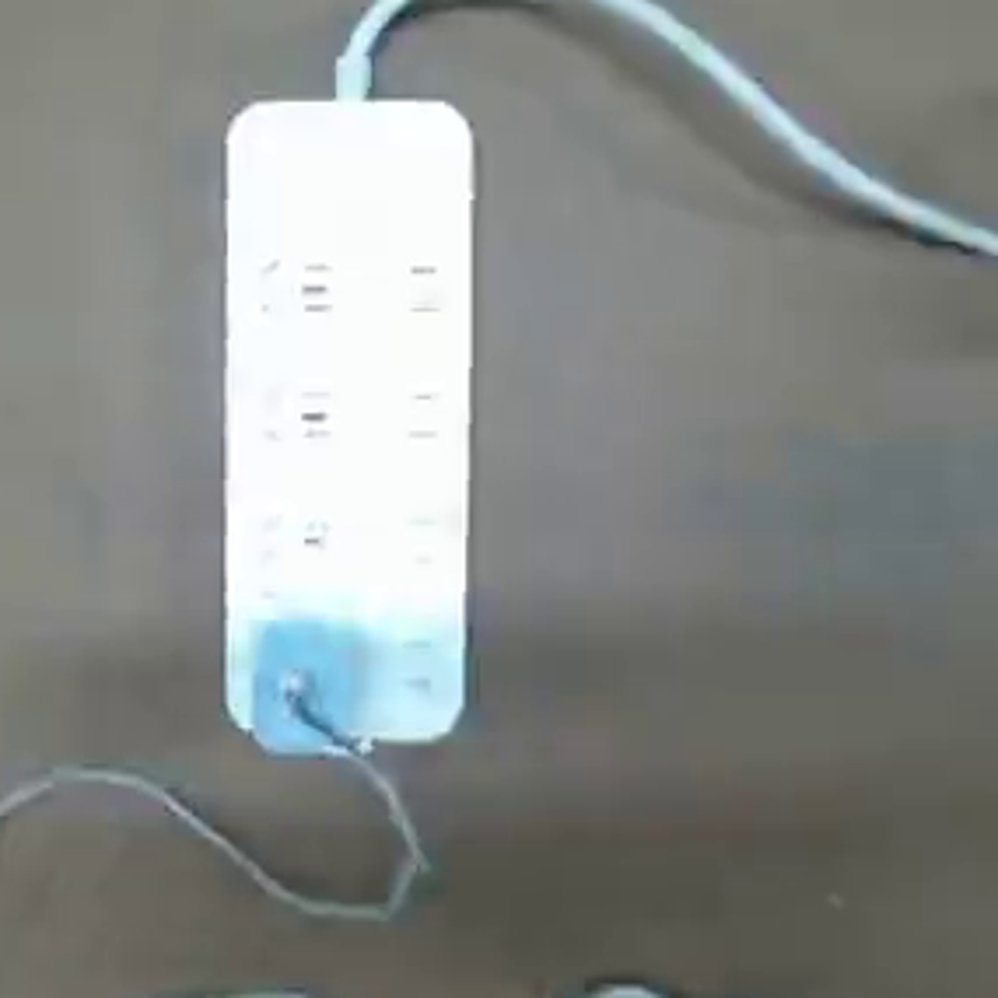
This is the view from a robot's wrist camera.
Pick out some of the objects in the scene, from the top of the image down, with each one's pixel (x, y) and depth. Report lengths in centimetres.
white power strip: [351, 222], 44.7 cm
blue plug: [316, 667], 46.1 cm

